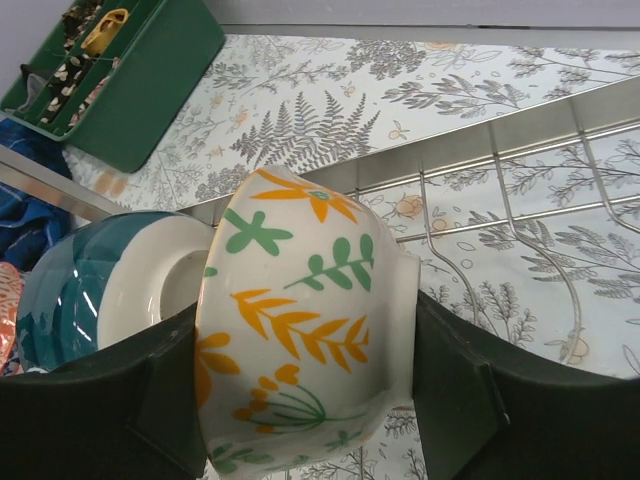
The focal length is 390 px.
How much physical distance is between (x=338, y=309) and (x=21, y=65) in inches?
27.01

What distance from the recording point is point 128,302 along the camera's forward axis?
6.20 inches

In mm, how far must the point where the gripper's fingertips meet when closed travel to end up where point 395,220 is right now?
135

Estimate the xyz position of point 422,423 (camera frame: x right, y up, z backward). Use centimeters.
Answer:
(3.1, -5.4, -11.7)

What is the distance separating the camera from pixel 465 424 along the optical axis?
0.269ft

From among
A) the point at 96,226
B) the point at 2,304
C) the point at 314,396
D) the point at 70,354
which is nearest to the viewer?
the point at 314,396

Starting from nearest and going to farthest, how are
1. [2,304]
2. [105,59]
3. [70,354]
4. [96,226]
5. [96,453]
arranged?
[96,453]
[70,354]
[96,226]
[2,304]
[105,59]

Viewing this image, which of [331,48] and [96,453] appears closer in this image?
[96,453]

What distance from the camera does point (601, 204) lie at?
21.1cm

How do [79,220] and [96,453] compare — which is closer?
[96,453]

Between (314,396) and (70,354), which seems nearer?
(314,396)

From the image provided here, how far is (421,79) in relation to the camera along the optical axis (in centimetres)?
30.8

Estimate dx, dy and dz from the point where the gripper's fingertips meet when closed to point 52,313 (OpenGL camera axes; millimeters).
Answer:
(-107, -9, -8)

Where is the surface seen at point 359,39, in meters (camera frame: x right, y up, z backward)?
(0.037, 0.196, -0.373)

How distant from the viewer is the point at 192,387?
9.9 centimetres

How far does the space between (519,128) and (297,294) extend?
0.460ft

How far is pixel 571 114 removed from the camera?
172 millimetres

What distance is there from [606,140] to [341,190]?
15.4cm

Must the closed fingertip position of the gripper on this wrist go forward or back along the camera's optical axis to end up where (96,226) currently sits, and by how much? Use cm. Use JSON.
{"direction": "forward", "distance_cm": 2.9}

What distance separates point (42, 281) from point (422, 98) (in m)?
0.270

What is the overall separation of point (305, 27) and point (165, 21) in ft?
0.492

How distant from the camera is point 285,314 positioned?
0.104 metres

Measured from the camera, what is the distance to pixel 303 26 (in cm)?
42.6

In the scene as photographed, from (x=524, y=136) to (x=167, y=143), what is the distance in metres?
0.390

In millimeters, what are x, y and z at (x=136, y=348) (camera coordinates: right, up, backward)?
(-40, -23, -86)

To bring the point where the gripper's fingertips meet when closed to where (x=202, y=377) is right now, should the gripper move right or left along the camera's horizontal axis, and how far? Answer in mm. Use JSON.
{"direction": "left", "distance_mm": 29}

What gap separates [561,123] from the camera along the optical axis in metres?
0.177
